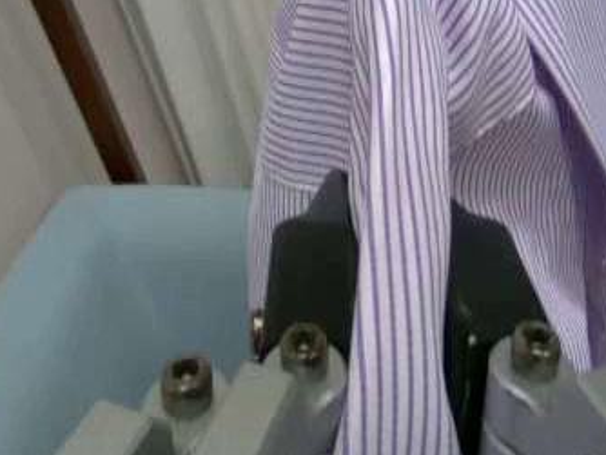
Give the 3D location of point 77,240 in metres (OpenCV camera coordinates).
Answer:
(-0.272, 0.011, 0.718)

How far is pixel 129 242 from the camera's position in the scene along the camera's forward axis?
2.391ft

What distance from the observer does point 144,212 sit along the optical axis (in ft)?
2.444

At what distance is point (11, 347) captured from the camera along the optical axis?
0.609m

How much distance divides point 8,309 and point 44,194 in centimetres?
19.5

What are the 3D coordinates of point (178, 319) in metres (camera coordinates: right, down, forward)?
(-0.152, 0.085, 0.732)

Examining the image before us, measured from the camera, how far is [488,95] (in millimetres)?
145

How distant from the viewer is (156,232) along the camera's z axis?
73.1 cm

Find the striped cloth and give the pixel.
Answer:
[407,305]

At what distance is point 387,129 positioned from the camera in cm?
11.5

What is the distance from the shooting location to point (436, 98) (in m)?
0.119

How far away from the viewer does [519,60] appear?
0.474ft
